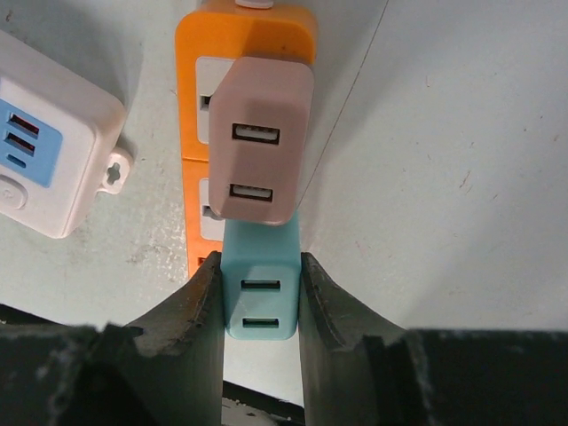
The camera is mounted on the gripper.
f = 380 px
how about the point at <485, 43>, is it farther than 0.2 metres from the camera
no

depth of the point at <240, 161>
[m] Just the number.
0.102

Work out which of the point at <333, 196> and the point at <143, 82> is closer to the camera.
point at <143, 82>

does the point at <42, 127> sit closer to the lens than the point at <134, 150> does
yes

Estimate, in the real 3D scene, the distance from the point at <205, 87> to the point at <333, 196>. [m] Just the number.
0.088

